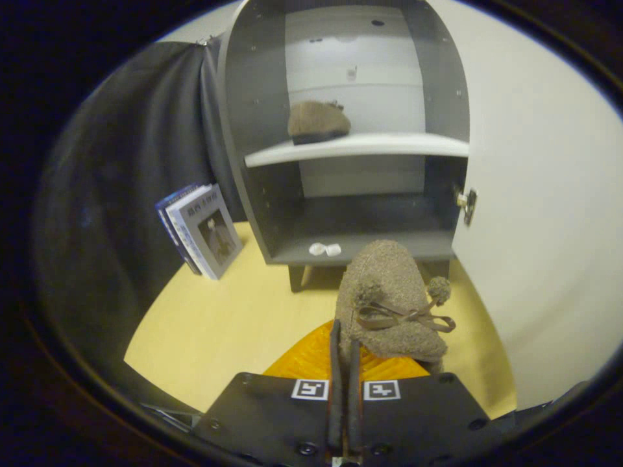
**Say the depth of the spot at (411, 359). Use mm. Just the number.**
82

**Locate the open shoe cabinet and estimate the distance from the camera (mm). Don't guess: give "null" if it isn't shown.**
(255, 117), 311 mm

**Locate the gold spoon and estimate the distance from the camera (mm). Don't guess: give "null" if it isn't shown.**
null

